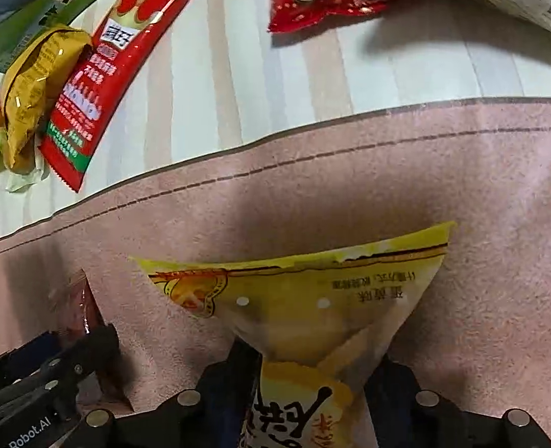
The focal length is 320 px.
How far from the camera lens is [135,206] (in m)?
0.145

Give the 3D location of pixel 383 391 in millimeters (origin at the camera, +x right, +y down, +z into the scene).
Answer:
(28, 44, 71)

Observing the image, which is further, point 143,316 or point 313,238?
point 143,316

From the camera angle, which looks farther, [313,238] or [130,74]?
[130,74]

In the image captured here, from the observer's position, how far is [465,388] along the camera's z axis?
9.5 centimetres

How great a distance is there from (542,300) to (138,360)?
0.199 meters

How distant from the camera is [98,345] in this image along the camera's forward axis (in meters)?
0.147

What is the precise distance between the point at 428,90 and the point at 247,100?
7.0 cm

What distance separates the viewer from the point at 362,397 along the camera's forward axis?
71 mm

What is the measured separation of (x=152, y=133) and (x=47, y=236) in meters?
0.119

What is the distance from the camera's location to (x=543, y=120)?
0.081m

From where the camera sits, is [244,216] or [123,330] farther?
[123,330]

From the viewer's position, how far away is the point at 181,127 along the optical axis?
5.31 inches

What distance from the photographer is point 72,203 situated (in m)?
0.167

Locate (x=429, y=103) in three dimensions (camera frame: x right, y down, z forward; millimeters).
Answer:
(53, -44, 97)

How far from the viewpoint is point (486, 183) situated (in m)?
0.091

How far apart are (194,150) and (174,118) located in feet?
0.072
